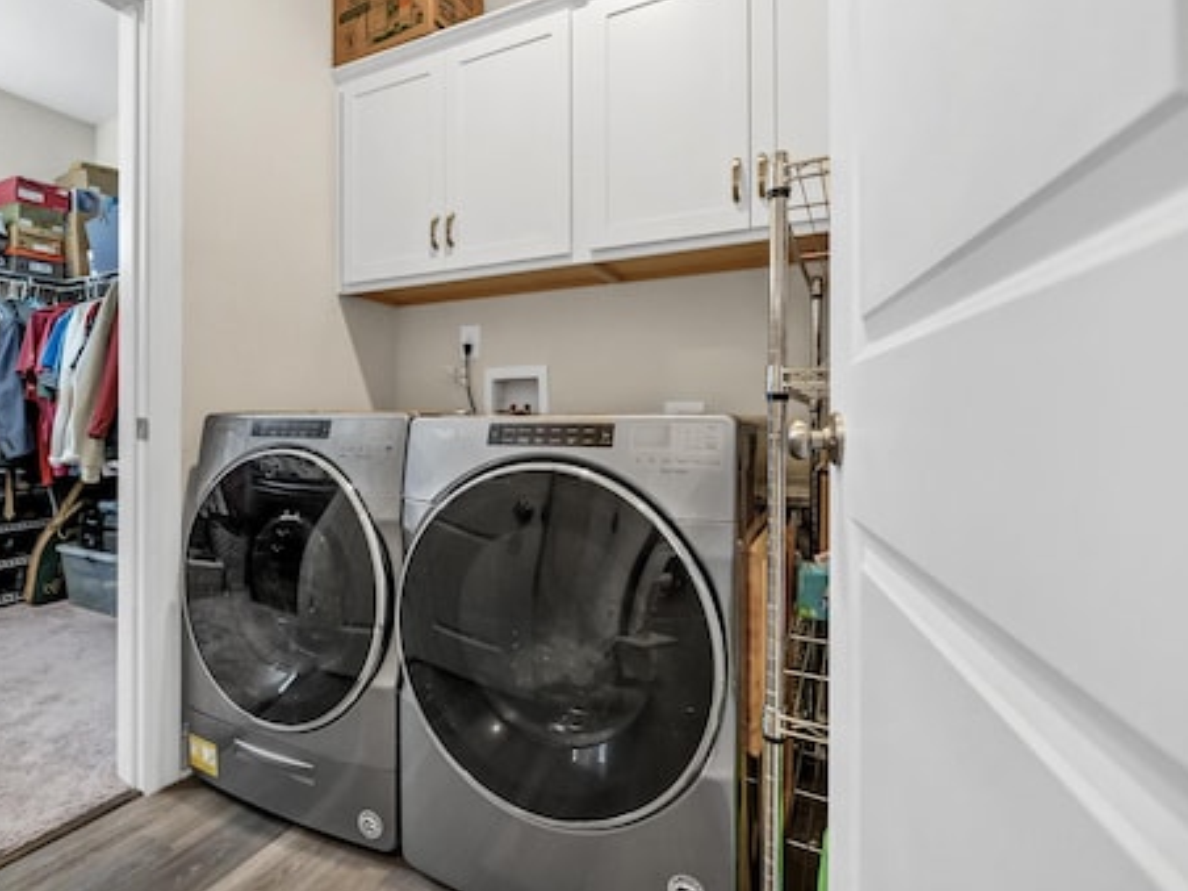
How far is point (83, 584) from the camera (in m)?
2.93
